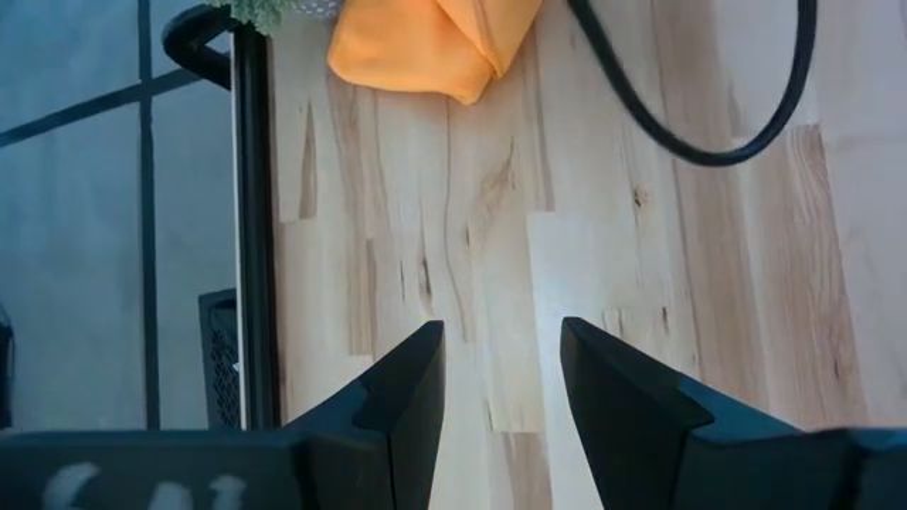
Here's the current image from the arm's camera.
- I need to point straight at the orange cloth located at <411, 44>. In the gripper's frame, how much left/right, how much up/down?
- It's 4.4 cm left and 8.8 cm up.
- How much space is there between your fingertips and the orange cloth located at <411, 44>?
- Close to 27.8 cm.
